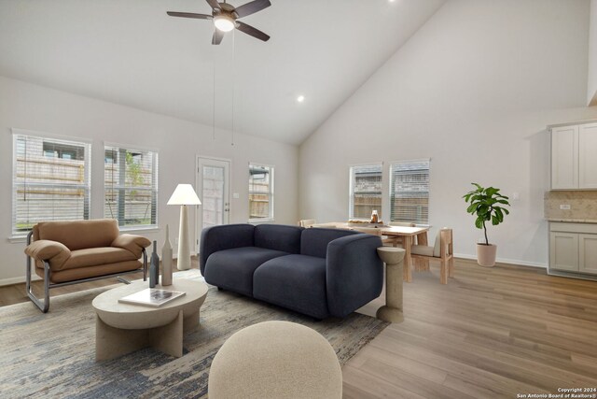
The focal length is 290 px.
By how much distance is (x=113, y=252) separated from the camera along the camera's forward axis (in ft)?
10.9

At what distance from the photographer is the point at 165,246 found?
234cm

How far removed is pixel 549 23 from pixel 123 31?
20.8 ft

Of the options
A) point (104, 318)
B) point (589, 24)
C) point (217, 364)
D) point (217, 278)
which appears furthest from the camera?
point (589, 24)

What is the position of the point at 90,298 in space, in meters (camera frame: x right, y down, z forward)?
(-2.26, 1.07, 3.16)

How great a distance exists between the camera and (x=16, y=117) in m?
3.75

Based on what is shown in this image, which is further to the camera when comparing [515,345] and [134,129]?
[134,129]

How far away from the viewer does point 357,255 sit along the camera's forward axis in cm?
256

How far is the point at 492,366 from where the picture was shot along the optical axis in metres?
1.91

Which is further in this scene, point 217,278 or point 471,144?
point 471,144

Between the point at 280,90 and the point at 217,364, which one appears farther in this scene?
the point at 280,90

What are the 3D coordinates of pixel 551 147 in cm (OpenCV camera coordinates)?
(384, -79, 442)

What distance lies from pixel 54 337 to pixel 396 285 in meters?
2.85

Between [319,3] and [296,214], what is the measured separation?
4921 mm

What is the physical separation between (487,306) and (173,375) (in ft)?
9.74

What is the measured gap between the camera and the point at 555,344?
7.24ft

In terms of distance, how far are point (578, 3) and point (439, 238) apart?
4.34 meters

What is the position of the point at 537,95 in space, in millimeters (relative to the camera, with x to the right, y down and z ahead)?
(3953, -1711, 4809)

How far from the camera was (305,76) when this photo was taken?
5.63 m

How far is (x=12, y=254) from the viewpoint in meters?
3.76

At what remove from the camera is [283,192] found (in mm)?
7559

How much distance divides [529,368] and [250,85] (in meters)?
5.28

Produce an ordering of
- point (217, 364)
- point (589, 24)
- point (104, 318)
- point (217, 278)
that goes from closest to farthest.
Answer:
point (217, 364) < point (104, 318) < point (217, 278) < point (589, 24)
